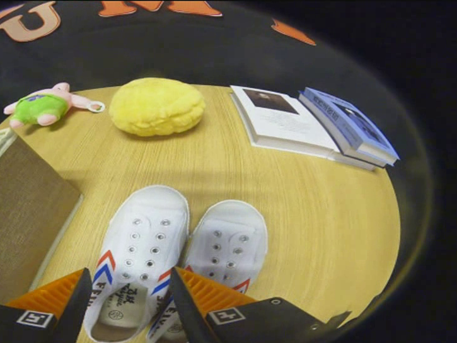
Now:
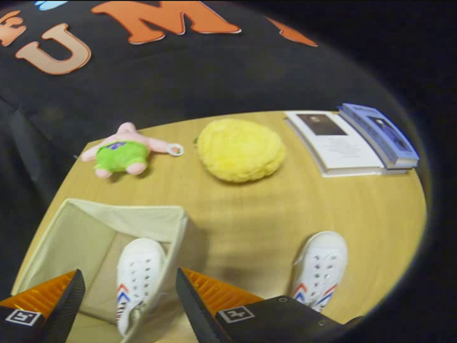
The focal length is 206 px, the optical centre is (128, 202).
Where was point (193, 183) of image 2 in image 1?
[98, 137]
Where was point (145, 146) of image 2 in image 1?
[65, 101]
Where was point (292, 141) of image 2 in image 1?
[226, 110]
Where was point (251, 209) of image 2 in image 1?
[149, 165]
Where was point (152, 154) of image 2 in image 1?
[73, 109]
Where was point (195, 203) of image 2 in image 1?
[91, 156]
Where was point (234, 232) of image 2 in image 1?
[122, 187]
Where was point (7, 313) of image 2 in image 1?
on the gripper
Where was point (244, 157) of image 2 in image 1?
[147, 106]
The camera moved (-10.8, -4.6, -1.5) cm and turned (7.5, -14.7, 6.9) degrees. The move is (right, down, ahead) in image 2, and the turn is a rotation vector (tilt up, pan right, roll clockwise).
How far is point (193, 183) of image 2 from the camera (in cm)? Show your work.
Match in image 1: (98, 137)
Lens distortion: too large to triangulate
Depth by eye ≈ 41.7 cm
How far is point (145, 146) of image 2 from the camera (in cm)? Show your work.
Match in image 1: (65, 101)
Lens distortion: too large to triangulate
Depth by eye ≈ 49.3 cm
